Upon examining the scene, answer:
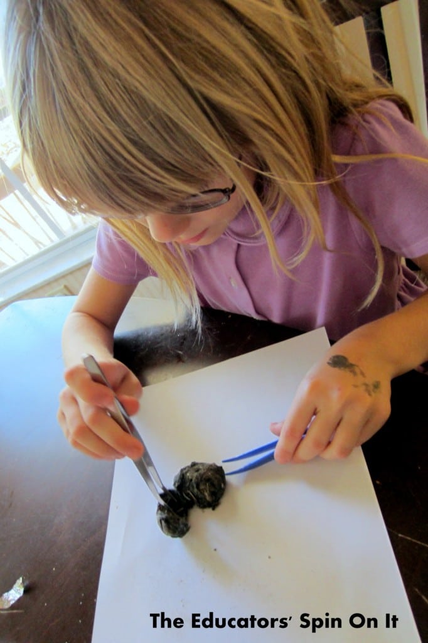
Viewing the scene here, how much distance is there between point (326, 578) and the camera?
1.23ft

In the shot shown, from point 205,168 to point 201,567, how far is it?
37cm

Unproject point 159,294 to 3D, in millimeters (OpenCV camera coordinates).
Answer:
(-161, -78, 1278)

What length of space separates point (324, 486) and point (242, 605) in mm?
129

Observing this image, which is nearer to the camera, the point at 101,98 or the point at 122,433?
the point at 101,98

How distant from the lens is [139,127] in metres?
0.34

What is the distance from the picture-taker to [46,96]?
34cm

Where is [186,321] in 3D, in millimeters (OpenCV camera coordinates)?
(-41, 0, 652)

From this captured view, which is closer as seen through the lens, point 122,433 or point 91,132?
point 91,132

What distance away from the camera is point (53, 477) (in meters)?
0.54

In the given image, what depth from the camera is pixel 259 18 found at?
349 mm

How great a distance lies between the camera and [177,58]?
1.07ft

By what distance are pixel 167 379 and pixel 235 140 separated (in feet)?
1.05

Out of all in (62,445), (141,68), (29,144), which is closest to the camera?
(141,68)

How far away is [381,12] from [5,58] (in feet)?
1.75

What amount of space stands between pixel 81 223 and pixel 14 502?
0.92m

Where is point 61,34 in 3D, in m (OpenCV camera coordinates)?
(-0.11, -0.21, 0.32)

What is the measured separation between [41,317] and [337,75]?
1.97 feet

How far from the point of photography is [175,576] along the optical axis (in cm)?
42

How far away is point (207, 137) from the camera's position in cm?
35

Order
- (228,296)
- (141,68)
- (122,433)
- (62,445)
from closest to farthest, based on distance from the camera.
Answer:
(141,68) < (122,433) < (62,445) < (228,296)

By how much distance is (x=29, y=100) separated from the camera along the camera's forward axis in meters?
0.35

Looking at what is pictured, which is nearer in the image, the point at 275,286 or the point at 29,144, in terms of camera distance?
the point at 29,144
